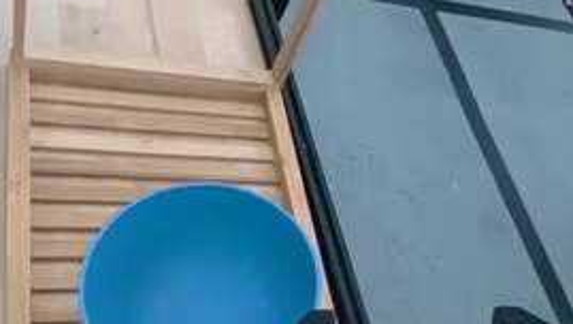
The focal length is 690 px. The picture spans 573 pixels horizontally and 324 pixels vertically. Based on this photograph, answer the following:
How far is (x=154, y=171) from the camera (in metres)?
0.630

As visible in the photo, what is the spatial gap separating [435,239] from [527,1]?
1438 millimetres

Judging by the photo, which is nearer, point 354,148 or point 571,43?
point 354,148

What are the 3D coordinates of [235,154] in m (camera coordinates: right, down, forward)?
(-0.048, -0.006, 0.672)

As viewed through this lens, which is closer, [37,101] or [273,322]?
[273,322]

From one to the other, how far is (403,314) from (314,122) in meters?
0.625

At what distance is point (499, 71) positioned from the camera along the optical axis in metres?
2.466

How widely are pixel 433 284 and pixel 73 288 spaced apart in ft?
4.489

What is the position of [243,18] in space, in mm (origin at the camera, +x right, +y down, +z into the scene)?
(-46, -161, 802)

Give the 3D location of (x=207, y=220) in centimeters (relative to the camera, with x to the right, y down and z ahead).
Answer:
(-5.5, 4.2, 49.3)

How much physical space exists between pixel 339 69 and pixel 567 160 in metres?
0.843

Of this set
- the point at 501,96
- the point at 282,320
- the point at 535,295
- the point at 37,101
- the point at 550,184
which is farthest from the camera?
the point at 501,96

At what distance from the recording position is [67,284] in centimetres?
53.6

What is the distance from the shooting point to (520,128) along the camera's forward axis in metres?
2.306

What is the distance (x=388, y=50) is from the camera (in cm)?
233.4

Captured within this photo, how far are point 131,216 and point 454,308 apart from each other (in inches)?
56.18

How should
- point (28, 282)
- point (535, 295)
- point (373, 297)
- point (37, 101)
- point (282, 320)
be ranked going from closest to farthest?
point (282, 320), point (28, 282), point (37, 101), point (373, 297), point (535, 295)

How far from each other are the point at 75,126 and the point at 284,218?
0.253 metres

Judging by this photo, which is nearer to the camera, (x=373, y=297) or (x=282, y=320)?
(x=282, y=320)

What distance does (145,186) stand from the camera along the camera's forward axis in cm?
61.7

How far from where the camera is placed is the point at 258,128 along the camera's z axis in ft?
2.307

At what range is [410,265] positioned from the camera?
70.17 inches

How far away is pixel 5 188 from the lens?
575mm
